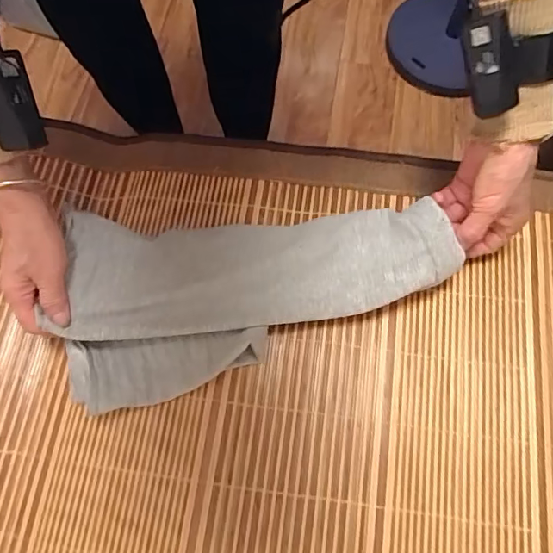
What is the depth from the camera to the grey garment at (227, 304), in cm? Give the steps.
Edge pixels: (67, 282), (461, 269)
Actual size across the view ~ 39.0 cm
Apparent size = sqrt((461 - 67)**2 + (282 - 269)**2) = 394 px
Focal length ~ 480 px
Depth = focal length * actual size / apparent size = 480 * 39.0 / 394 = 47.5 cm
